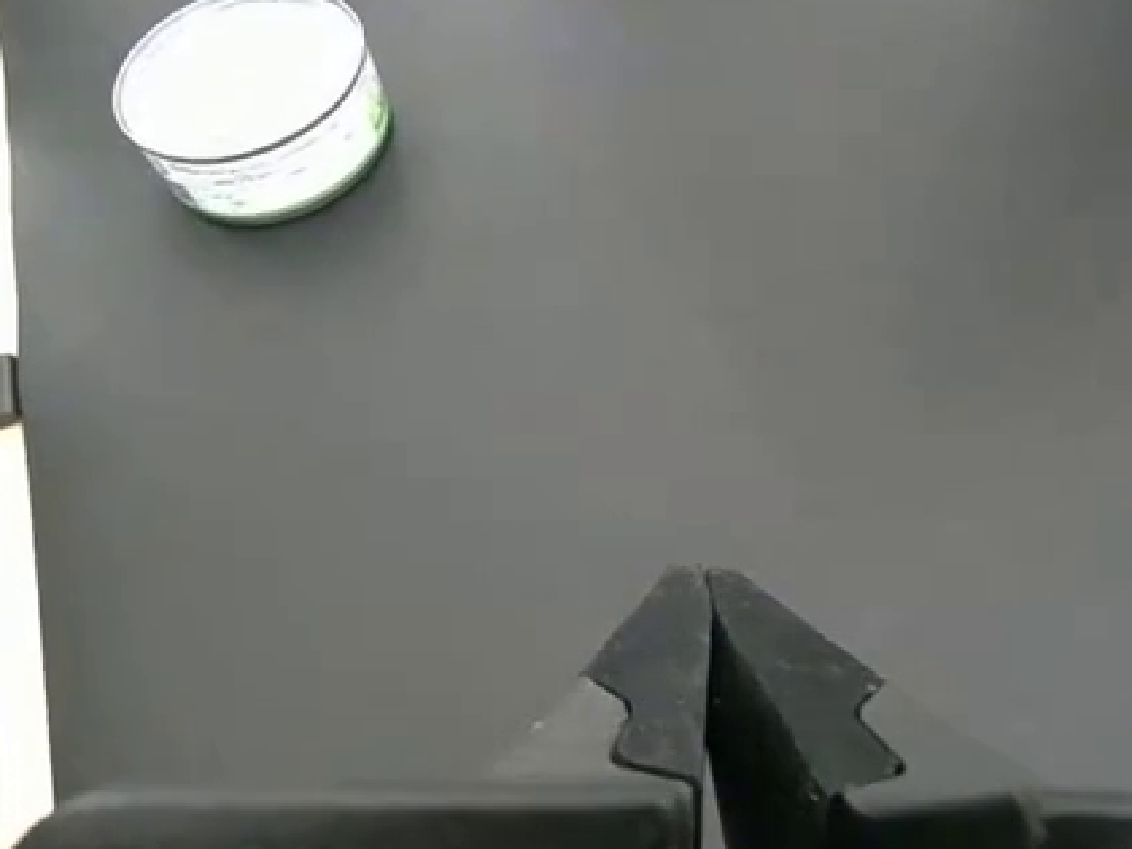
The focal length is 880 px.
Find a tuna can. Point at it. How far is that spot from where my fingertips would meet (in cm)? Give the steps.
Where the fingertips would meet: pixel (706, 598), depth ≈ 10.9 cm
Tuna can: pixel (249, 90), depth ≈ 28.6 cm
Ahead = object depth - fingertip depth = 28.6 - 10.9 = 17.7 cm
Right of the fingertips ≈ -13.3 cm
Down from the fingertips ≈ -13.7 cm
Total distance = sqrt(ahead^2 + right^2 + down^2) = sqrt(17.7^2 + (-13.3)^2 + (-13.7)^2) = 26.0 cm
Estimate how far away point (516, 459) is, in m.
0.25
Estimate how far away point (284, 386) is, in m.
0.27
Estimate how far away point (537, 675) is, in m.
0.22
